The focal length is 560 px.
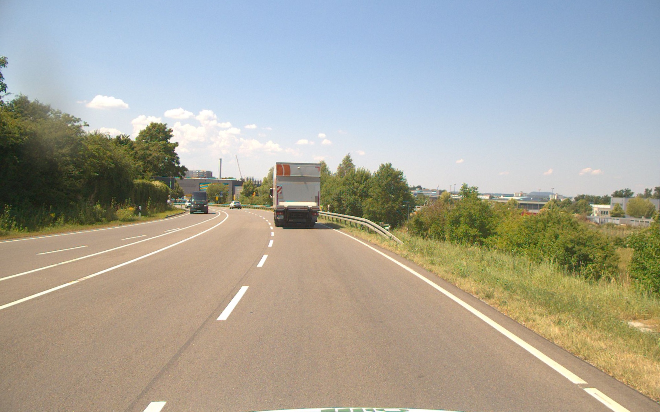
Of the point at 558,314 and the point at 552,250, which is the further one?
the point at 552,250

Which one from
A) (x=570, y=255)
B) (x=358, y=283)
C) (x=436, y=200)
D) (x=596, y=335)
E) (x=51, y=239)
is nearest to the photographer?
(x=596, y=335)

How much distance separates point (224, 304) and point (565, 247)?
2433 centimetres

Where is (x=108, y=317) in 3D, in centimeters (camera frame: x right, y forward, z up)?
(-306, 748, -147)

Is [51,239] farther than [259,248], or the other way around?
[51,239]

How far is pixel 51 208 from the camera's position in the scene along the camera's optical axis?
33.9 metres

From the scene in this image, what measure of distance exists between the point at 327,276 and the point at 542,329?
5.77 m

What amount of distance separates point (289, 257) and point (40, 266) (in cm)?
622

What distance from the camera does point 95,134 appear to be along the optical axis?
45493 millimetres

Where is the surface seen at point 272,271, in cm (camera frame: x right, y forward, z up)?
(-141, 1250, -149)

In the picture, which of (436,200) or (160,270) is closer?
(160,270)

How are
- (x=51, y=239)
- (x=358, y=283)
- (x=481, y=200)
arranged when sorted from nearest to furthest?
(x=358, y=283) < (x=51, y=239) < (x=481, y=200)

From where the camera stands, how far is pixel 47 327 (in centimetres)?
676

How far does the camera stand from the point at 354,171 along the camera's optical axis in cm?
7893

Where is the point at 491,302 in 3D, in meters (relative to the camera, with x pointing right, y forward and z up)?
(2.47, 8.79, -1.51)

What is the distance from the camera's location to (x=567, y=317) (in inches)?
305

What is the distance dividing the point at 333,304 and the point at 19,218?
24.2m

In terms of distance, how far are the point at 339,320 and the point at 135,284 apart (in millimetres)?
4806

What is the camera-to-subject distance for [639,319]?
794 centimetres

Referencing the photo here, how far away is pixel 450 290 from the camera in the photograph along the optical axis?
10037 mm

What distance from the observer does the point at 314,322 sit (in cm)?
720

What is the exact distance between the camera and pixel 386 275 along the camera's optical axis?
12179mm

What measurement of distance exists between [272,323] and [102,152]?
35892 millimetres
